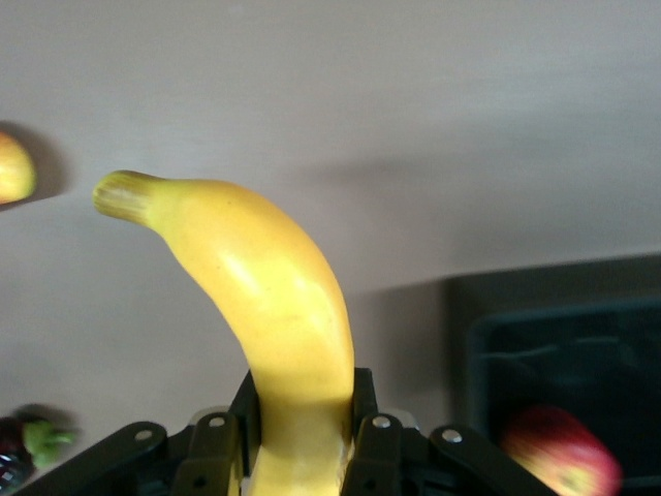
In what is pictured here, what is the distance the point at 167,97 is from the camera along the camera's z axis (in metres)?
0.29

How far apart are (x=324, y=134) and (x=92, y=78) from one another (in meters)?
0.17

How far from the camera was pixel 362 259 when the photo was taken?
32.0 cm

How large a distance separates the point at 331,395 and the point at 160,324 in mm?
252

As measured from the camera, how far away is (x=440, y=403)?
0.35 m

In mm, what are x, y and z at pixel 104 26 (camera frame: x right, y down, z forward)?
(-161, -159, 279)

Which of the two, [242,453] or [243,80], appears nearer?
[242,453]

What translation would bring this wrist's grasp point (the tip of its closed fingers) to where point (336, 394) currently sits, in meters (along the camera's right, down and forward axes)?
(0.011, -0.016, -0.035)

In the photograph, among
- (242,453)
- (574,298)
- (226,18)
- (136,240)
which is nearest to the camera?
(242,453)

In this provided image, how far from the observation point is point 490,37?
27.9 cm

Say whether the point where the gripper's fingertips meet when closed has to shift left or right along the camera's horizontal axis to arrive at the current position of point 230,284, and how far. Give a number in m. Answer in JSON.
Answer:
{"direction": "left", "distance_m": 0.021}

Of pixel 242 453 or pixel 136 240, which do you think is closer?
pixel 242 453

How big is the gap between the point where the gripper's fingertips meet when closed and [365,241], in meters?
0.17

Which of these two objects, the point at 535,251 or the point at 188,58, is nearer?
the point at 188,58

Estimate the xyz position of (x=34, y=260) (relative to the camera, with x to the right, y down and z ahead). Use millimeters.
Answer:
(-243, 7, 322)

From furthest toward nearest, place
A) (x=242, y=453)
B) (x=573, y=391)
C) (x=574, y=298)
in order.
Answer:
(x=573, y=391) > (x=574, y=298) > (x=242, y=453)

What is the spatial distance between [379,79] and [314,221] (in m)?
0.11

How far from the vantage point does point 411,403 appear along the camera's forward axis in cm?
35.3

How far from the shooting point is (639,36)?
278 mm

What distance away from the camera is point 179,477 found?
0.283ft

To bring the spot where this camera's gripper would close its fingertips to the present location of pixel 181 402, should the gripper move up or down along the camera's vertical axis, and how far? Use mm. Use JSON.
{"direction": "down", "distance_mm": 71}

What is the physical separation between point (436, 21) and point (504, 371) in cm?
28.2

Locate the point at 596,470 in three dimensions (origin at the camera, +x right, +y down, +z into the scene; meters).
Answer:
(0.191, 0.158, 0.288)

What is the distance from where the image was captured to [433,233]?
12.36 inches

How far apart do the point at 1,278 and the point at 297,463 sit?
1.081 feet

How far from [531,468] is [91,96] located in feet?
1.41

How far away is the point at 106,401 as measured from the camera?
0.35 metres
